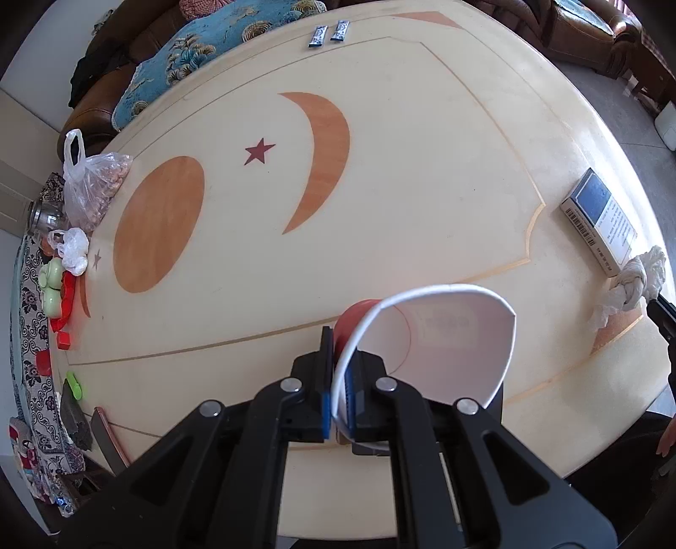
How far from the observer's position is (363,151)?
0.219 meters

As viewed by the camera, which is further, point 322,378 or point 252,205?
point 252,205

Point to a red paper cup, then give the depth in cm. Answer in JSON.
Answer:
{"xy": [439, 338], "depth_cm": 12.4}

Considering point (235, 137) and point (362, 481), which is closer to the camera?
point (362, 481)

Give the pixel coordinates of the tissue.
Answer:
(634, 283)

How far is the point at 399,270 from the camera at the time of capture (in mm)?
188

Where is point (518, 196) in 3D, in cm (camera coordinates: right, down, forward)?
(15.4, -6.5, 17.6)

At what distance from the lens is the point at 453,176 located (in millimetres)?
194

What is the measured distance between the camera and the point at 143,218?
0.927 ft

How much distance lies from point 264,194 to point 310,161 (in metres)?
0.054

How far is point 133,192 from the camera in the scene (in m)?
0.309

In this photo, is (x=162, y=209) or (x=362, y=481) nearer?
(x=362, y=481)

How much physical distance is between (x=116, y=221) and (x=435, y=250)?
0.461 metres

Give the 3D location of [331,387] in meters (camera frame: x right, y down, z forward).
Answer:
(-0.002, 0.037, 0.077)

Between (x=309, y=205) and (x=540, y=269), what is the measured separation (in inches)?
7.95

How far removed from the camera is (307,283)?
203 millimetres

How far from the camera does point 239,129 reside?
10.58 inches

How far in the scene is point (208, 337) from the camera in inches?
8.45

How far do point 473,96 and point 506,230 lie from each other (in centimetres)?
16.1
